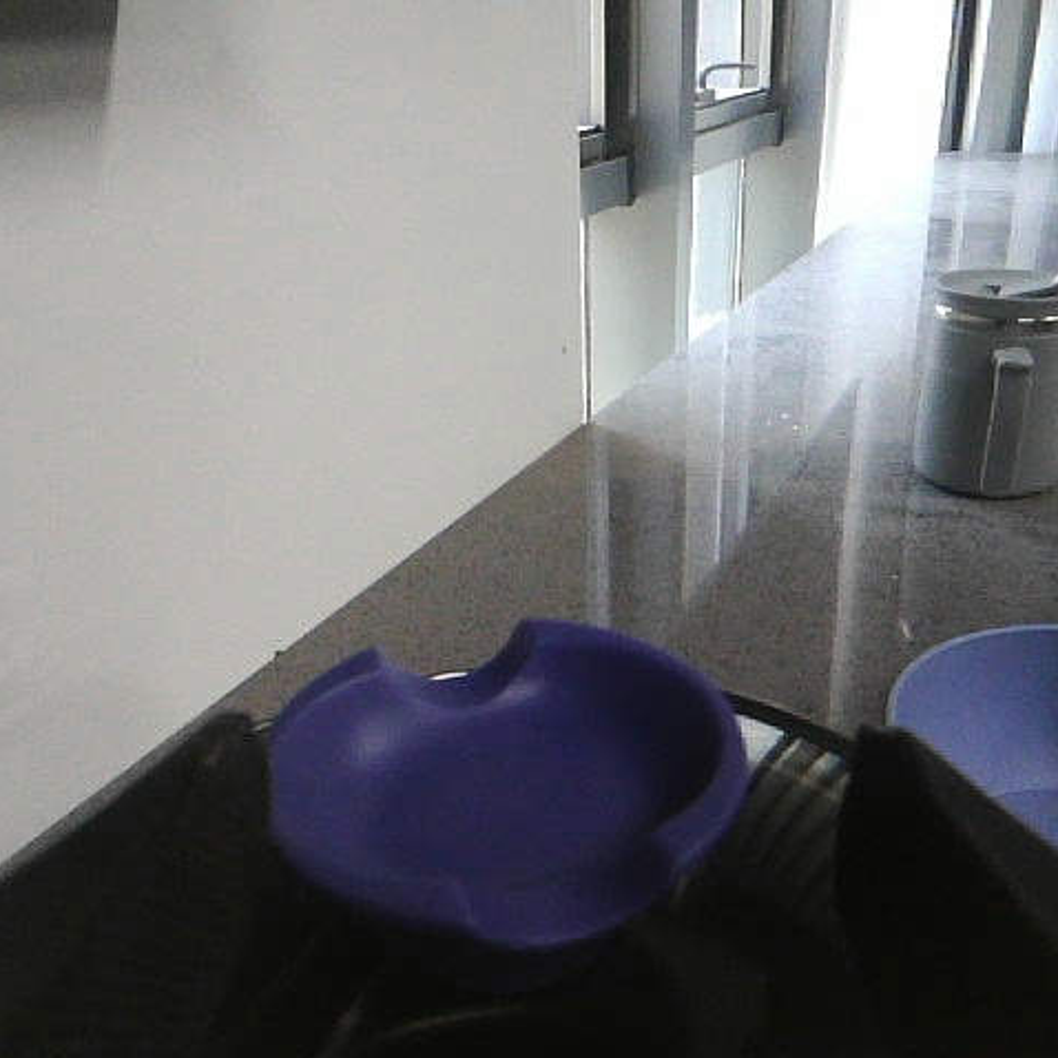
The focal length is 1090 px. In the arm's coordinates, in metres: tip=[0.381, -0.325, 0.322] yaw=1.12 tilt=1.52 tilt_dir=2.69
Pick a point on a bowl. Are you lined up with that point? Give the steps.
Bowl: at (510, 806)
Spot straight below the gripper: (567, 893)
Gap right in the picture ≈ -0.007 m
Gap up in the picture ≈ 0.019 m
Picture right, in the arm's axes = (cos(yaw), sin(yaw)) = (cos(1.12), sin(1.12)) = (0.436, 0.900)
Picture up, in the arm's axes = (-sin(yaw), cos(yaw)) = (-0.900, 0.436)
Move = gap right × picture right + gap up × picture up = -0.007 × (0.436, 0.900) + 0.019 × (-0.900, 0.436) = (-0.020, 0.002) m
Target = tip + move = (0.381, -0.325) + (-0.020, 0.002) = (0.361, -0.323) m
Distance to move = √((-0.020)² + 0.002²) = 0.02010 m
Lined up (within 0.02 m)? 0.02010 ≥ 0.02, so no
